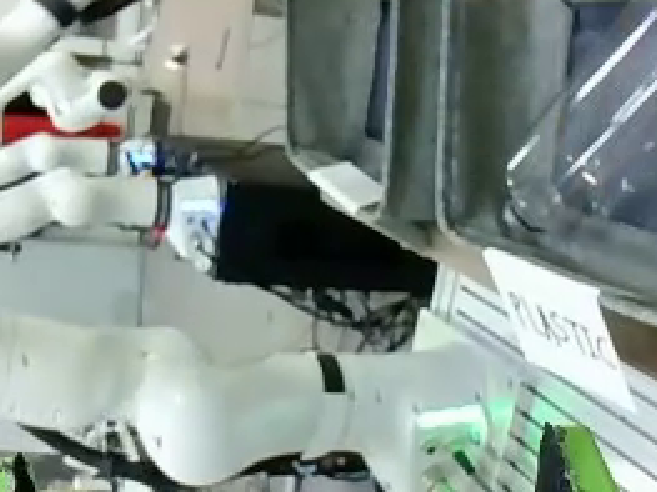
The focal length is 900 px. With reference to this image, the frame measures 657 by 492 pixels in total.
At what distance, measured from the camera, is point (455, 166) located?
69.3cm

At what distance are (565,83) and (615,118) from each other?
0.217 ft

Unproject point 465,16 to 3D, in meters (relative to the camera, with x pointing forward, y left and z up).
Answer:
(0.671, -0.105, 0.173)

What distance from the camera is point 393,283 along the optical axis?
6.830 feet

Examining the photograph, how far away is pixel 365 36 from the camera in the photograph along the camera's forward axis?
1009 millimetres

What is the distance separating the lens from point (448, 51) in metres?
0.67

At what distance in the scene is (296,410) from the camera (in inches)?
37.45

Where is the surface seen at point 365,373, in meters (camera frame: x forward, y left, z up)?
(0.991, -0.042, -0.139)

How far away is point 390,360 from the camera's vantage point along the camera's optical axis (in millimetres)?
1016

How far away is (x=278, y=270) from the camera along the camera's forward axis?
2010 mm

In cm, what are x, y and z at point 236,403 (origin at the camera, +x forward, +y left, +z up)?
(91.7, 9.3, -16.0)

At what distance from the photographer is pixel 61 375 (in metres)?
0.84

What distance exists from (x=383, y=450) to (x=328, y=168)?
0.32 m

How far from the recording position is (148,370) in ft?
2.94
